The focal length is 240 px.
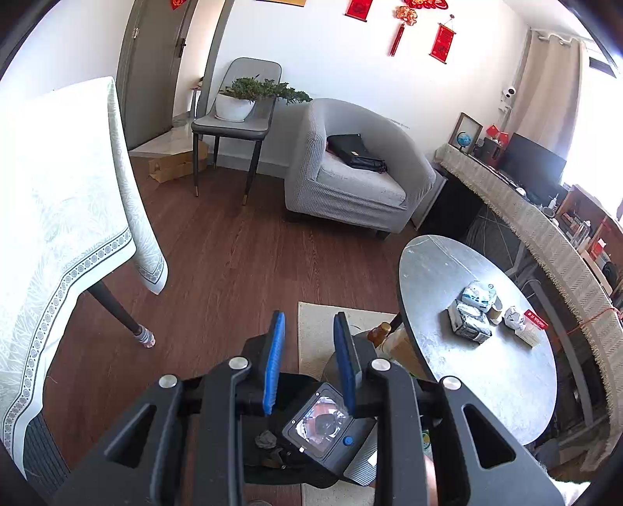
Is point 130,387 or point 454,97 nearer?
point 130,387

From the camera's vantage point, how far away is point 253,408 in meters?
0.07

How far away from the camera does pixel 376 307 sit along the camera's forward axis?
1.01m

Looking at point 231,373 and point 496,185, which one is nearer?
point 231,373

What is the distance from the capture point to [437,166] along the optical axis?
5.169 ft

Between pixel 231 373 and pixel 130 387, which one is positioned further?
pixel 130 387

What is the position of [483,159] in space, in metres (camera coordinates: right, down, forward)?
(1.364, -0.768, 1.387)

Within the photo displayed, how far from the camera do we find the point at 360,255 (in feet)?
4.13

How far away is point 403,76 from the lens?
117.6cm

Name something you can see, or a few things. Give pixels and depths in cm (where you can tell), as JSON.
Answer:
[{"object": "black bag", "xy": [356, 152], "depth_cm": 123.1}, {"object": "round table", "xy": [448, 273], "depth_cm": 39.7}, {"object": "crumpled white wad", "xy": [514, 317]}, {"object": "red label", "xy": [536, 319]}]

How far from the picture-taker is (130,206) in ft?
1.00

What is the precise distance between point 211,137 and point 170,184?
1.485ft

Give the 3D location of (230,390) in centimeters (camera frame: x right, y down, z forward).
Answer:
(-2.6, 4.4, 6.7)

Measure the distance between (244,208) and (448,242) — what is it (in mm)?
1075

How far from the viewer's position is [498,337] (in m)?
0.30

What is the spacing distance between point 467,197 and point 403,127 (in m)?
0.70

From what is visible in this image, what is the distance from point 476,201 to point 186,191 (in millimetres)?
2052

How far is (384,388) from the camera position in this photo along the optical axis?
69 mm
